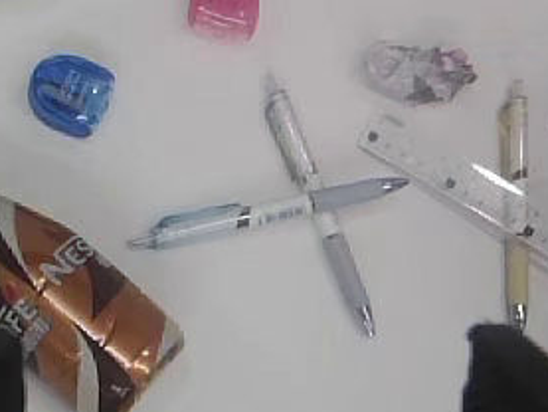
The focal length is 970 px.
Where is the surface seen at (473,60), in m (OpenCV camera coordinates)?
(0.118, -0.086, 0.578)

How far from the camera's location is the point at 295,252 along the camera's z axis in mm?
515

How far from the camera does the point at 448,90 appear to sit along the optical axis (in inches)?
21.75

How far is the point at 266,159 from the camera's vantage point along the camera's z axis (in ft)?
1.715

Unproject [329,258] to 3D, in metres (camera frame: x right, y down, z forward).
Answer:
(0.029, 0.027, 0.517)

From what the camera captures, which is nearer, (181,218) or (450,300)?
(181,218)

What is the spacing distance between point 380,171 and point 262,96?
78mm

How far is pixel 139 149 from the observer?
50.2 centimetres

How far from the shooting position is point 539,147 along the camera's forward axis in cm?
57.7

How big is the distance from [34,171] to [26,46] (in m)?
0.068

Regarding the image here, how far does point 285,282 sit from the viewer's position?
50.9 cm

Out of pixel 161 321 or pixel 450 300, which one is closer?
pixel 161 321

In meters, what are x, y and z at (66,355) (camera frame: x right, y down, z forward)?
(-0.088, 0.063, 0.414)

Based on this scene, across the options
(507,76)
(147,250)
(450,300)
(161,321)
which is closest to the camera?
(161,321)

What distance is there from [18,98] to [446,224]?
241mm

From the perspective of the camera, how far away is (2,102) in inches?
19.14

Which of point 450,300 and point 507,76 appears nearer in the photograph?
point 450,300

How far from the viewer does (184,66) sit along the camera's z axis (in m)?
0.521

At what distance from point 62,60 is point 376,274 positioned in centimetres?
20.0

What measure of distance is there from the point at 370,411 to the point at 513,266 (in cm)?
11.6

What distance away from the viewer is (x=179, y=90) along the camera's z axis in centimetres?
51.7

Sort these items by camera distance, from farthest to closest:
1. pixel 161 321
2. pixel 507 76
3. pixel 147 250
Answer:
1. pixel 507 76
2. pixel 147 250
3. pixel 161 321

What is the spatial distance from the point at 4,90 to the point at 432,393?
27.1cm
